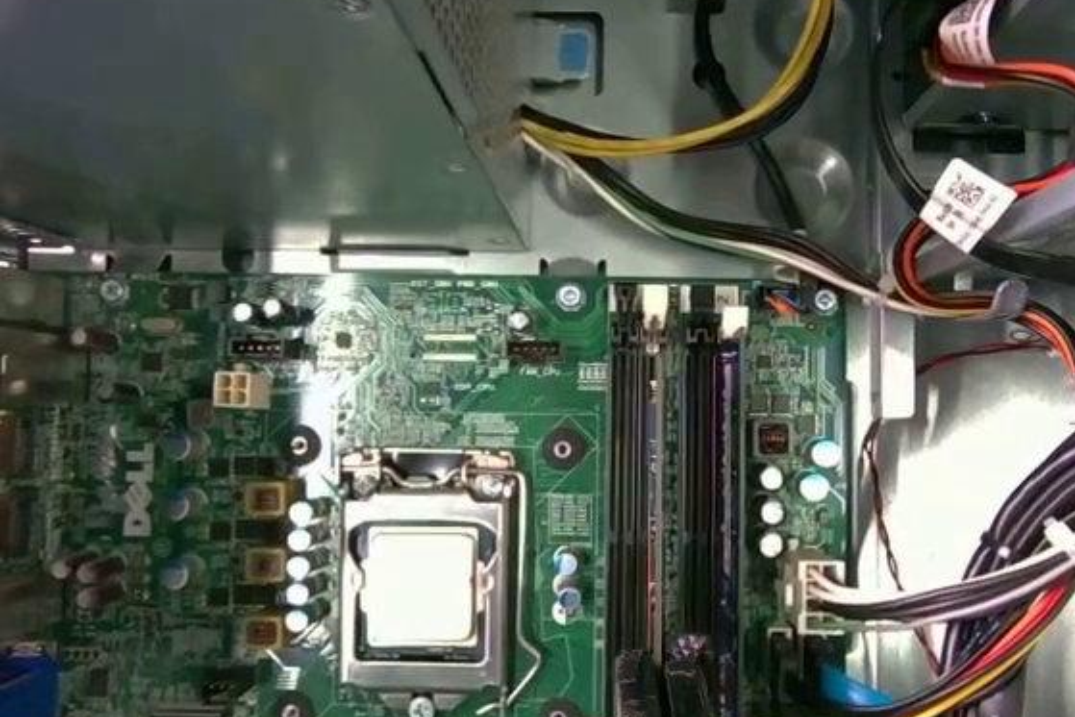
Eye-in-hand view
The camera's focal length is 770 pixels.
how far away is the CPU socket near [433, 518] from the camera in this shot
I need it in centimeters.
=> 21.1
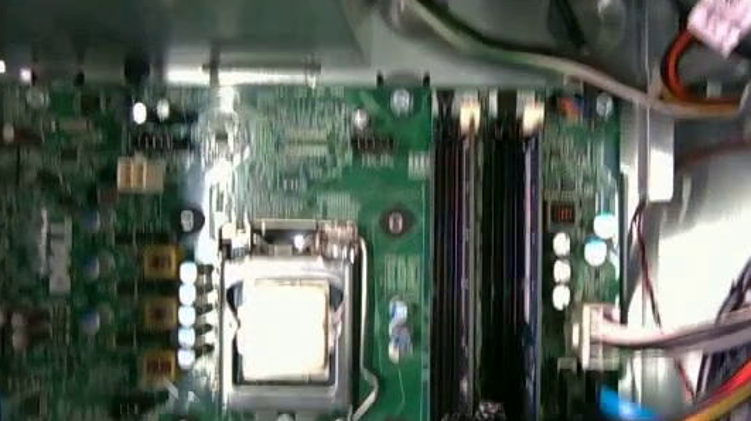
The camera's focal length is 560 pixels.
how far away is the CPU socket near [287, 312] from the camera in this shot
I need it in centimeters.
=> 19.5
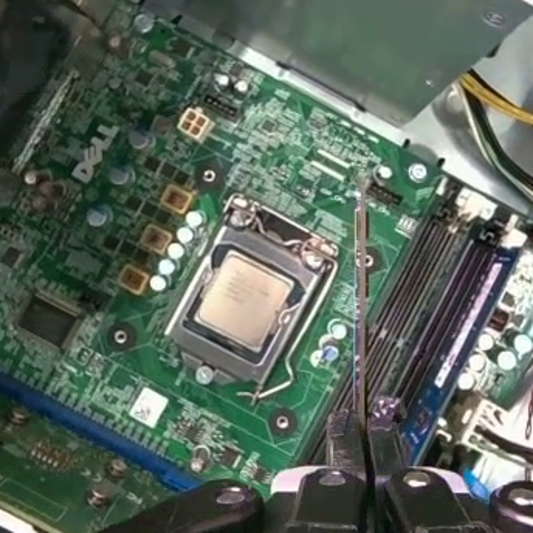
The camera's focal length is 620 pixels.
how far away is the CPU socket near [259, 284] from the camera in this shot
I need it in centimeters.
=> 25.0
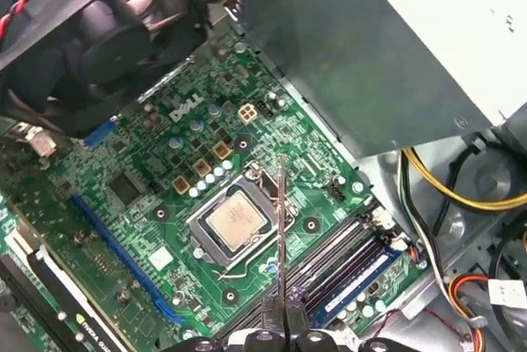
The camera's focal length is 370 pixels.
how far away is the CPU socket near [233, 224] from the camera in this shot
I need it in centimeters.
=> 25.2
